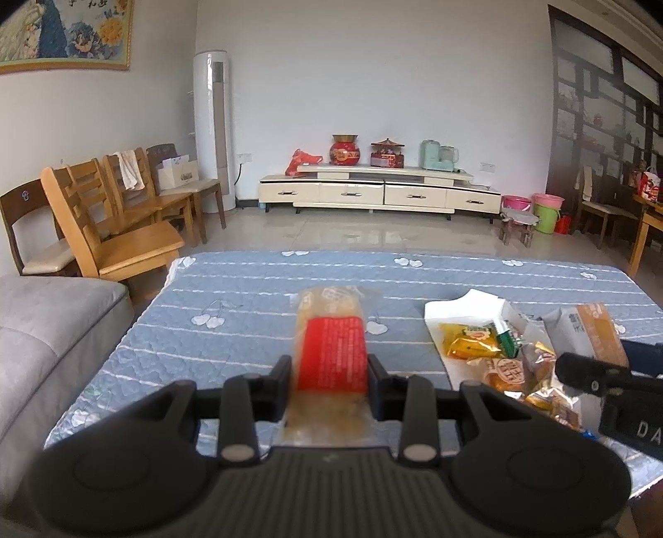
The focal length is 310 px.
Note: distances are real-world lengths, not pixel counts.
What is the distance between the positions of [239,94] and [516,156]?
2.608 meters

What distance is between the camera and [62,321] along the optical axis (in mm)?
528

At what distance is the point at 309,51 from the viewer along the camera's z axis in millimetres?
2059

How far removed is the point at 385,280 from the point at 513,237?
2123mm

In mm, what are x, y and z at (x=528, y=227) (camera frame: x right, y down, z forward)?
(1533, -507, 2003)

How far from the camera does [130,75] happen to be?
1391mm

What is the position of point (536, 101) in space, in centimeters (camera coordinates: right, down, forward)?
(195.3, -181.4, 202.3)

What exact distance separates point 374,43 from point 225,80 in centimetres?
130.6

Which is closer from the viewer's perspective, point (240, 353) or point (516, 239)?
point (240, 353)

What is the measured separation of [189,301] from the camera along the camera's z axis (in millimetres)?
540

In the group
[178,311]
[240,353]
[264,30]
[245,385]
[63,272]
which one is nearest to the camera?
[245,385]

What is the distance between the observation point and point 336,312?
0.527ft

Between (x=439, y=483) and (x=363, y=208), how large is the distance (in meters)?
2.648

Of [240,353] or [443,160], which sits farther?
[443,160]

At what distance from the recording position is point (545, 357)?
306mm

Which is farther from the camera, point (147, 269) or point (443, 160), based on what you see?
point (443, 160)

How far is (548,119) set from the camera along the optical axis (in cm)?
209.2

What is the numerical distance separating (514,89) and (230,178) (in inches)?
109.30

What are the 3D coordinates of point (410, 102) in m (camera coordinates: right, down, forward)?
(0.691, -1.634, 2.244)

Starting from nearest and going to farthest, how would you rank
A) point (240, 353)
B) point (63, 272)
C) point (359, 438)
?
1. point (359, 438)
2. point (240, 353)
3. point (63, 272)

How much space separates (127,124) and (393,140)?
2.123 meters

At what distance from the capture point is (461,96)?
84.59 inches

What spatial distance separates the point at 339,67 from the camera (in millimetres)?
2128
